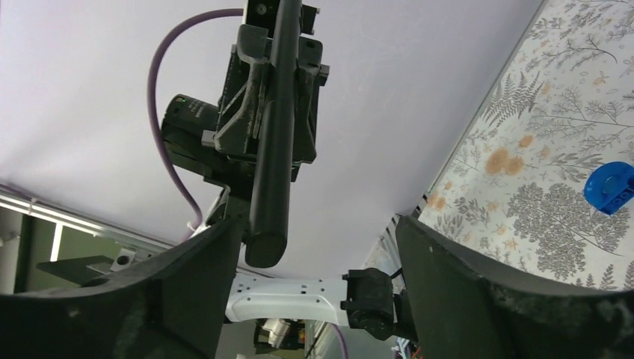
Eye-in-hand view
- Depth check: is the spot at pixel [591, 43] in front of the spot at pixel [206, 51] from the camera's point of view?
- Yes
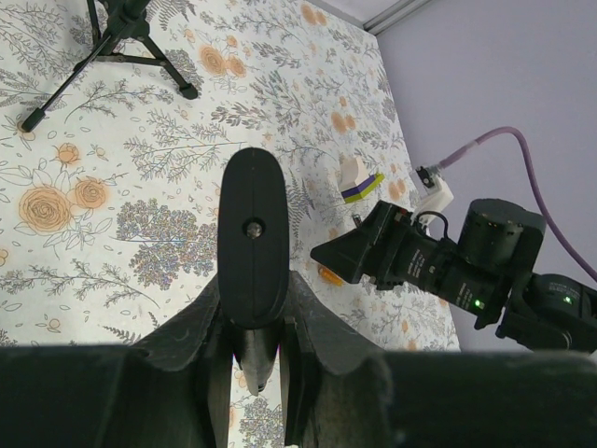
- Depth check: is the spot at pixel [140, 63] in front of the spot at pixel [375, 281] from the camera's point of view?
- Yes
